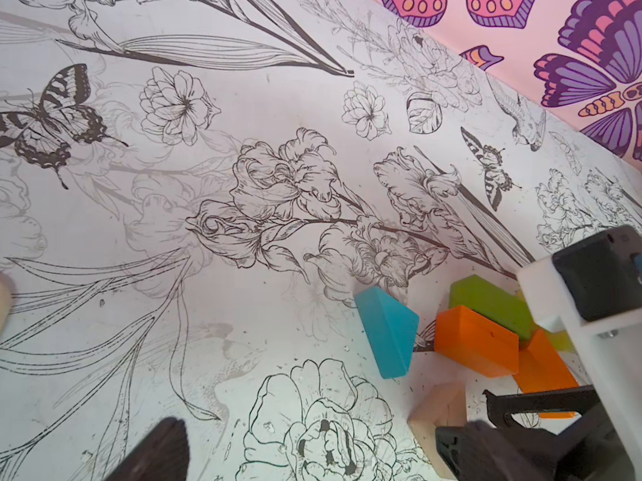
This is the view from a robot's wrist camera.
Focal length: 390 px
Query: Someone who gets it right says the orange block @ <475, 342> is on which side of the gripper in the camera view, left or right?
Result: right
Query: Swiping the green block @ <498, 306> away from the gripper: left or right, from the camera's view?
Result: right
Query: If air were blown at the orange block @ <475, 342> from the outside inward toward the photo's middle, which way would the orange block @ <475, 342> be pushed, left or right?
Result: left
